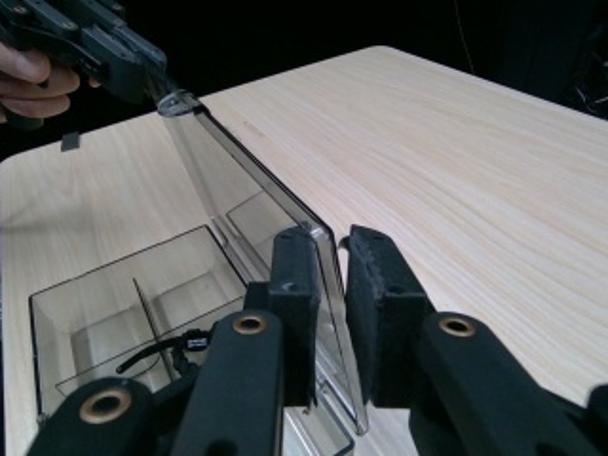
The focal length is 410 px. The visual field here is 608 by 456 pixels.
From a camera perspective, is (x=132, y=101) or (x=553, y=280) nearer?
(x=132, y=101)

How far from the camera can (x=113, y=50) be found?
20.8 cm

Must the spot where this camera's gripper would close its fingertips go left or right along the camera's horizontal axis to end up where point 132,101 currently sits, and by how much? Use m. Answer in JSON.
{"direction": "left", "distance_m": 0.097}

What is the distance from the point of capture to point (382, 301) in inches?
2.88

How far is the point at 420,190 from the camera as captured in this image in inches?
15.14

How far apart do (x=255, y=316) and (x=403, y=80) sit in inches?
22.57

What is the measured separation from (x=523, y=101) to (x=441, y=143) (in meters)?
0.15

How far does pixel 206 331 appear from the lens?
0.858ft

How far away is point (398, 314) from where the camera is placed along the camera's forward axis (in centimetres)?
7.3

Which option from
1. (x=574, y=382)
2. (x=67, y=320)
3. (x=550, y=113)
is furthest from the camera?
(x=550, y=113)

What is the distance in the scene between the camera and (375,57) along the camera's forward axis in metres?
0.65

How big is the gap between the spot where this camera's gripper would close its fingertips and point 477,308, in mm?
207

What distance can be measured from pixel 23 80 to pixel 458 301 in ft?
1.03

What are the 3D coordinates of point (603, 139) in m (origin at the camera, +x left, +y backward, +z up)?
(-0.306, -0.432, 0.091)

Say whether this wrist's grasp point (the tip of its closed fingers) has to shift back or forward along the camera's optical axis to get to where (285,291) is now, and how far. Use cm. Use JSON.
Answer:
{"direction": "back", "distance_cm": 4.0}

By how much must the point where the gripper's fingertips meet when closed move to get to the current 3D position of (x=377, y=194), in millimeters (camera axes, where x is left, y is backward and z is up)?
(-62, -271, 37)

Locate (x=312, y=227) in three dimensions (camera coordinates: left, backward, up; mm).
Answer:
(-2, -99, 0)

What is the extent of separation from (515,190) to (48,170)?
49.4 cm

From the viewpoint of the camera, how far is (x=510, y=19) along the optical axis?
1229 mm

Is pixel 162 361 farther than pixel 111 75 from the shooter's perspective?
Yes

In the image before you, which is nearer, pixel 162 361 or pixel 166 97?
pixel 166 97

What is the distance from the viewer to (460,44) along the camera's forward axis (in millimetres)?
1380

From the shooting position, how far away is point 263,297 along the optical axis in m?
0.08

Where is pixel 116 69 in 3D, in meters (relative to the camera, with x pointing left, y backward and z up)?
(0.096, -0.207, 0.081)

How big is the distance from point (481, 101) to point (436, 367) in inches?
20.66

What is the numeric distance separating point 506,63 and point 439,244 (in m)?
1.21

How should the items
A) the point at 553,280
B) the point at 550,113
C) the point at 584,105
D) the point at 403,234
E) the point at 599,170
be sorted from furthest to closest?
1. the point at 584,105
2. the point at 550,113
3. the point at 599,170
4. the point at 403,234
5. the point at 553,280
